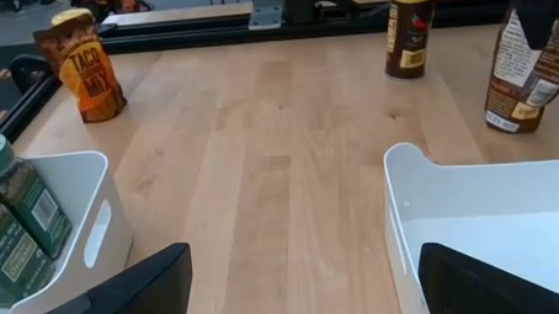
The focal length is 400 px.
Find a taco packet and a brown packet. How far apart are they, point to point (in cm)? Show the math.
Taco packet: at (83, 81), depth: about 47.1 cm
Brown packet: at (531, 72), depth: about 35.1 cm
Difference in the image plane: about 45.4 cm
Depth difference = 47.1 - 35.1 = 12.0 cm
Distance = sqrt(difference in the image plane^2 + depth difference^2) = sqrt(45.4^2 + 12.0^2) = 47.0 cm
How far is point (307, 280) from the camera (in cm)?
30.8
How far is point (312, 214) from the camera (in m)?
0.355
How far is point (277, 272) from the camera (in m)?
0.316
